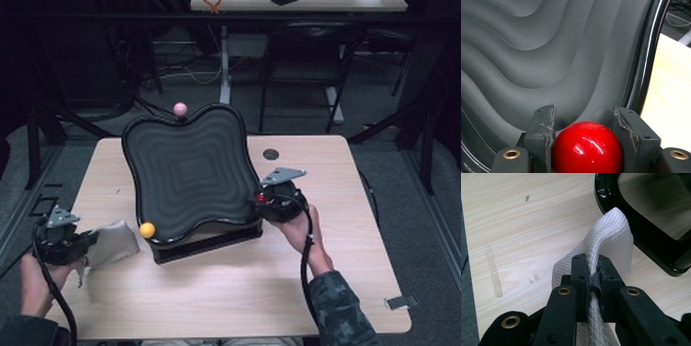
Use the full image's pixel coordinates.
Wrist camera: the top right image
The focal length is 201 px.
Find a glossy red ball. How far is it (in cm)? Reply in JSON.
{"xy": [586, 156], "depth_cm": 8.2}
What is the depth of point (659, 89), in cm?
30.7
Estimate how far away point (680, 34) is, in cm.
148.4
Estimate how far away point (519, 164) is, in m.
0.064
